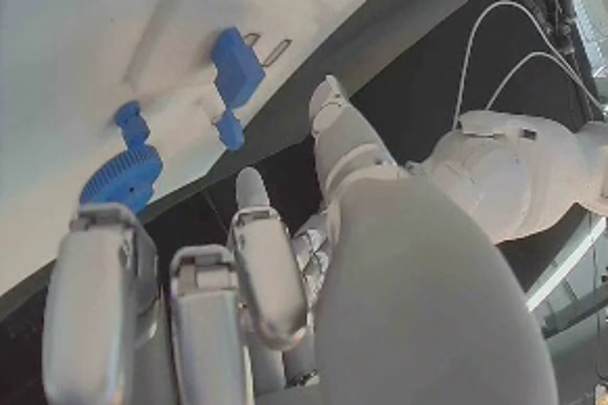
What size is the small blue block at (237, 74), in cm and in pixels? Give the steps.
True span ≈ 2.8 cm
Edge pixels: (220, 39), (249, 97)
Span in the image = sqrt((249 - 220)^2 + (97 - 39)^2) = 65 px
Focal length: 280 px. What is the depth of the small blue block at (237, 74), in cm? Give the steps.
Depth = focal length * true span / span in the image = 280 * 2.8 / 65 = 12.1 cm
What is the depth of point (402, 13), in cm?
30.6
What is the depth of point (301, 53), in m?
0.22
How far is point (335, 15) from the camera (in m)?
0.20
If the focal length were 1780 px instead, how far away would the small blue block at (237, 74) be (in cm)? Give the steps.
Depth = focal length * true span / span in the image = 1780 * 2.8 / 65 = 76.7 cm
